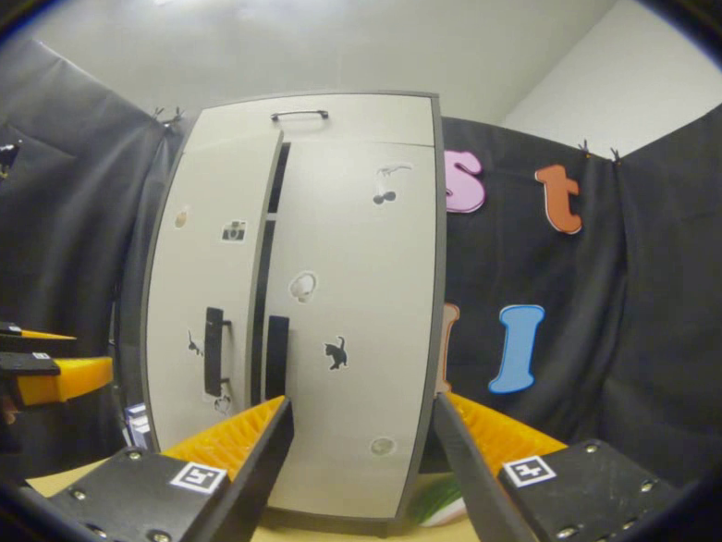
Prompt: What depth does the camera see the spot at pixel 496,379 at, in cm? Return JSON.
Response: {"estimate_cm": 78.0}

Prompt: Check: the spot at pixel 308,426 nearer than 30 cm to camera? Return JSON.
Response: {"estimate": false}

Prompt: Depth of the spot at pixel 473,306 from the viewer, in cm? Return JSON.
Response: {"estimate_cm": 80.2}

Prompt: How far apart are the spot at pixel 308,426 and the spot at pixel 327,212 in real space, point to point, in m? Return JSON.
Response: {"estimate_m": 0.383}

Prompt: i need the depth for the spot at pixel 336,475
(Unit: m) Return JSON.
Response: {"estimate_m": 0.387}

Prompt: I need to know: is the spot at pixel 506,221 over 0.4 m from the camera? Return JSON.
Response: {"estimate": true}

